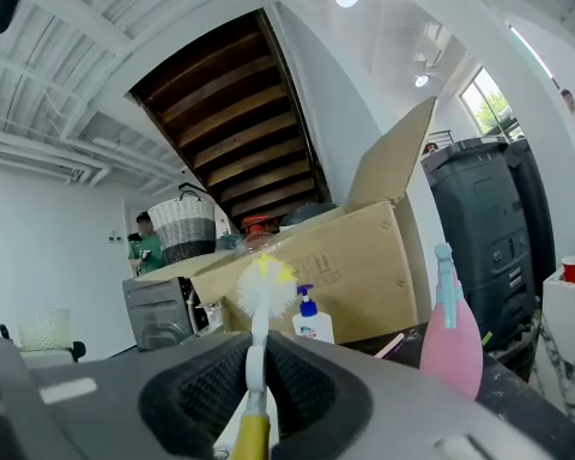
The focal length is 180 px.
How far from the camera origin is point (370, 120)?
2.032ft

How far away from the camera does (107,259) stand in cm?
147.8

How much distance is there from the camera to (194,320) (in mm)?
675

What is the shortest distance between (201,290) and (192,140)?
1.651m

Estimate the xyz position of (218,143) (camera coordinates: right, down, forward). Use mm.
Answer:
(-685, -907, 1684)

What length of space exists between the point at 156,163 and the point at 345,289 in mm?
2529

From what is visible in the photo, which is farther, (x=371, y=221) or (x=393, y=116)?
(x=393, y=116)

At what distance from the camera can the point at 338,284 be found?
35.4 cm

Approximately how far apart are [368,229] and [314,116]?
1684 mm

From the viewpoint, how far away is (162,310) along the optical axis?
696 mm

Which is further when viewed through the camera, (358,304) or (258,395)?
(358,304)

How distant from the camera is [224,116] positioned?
4.779 feet

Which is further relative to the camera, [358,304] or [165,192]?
[165,192]

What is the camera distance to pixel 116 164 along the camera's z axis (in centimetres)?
151.4

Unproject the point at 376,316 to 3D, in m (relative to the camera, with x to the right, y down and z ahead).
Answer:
(0.198, 0.184, 0.352)

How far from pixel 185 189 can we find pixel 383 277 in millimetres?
3153

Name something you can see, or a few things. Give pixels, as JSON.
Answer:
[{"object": "brush", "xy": [261, 291]}]

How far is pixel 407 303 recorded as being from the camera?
33.9cm
